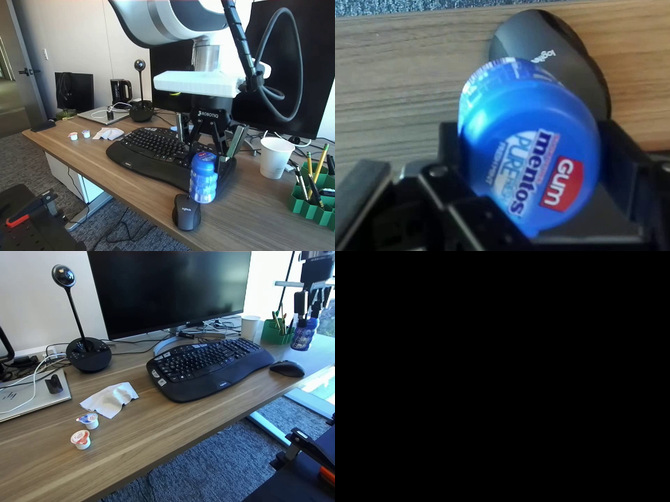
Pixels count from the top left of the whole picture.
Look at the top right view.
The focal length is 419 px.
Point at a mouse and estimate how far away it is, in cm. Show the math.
Position in the image: (528, 35)
Edges: (499, 25), (606, 83)
Apparent size = √((606 - 499)² + (83 - 25)²) = 122 px
Physical size ≈ 8.3 cm
Depth = focal length × physical size / apparent size = 419 × 8.3 / 122 = 28.5 cm
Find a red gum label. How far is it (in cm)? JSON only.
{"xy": [563, 185], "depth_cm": 15.1}
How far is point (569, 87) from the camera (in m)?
0.28
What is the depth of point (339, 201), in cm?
10.6
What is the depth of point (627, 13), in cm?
30.5
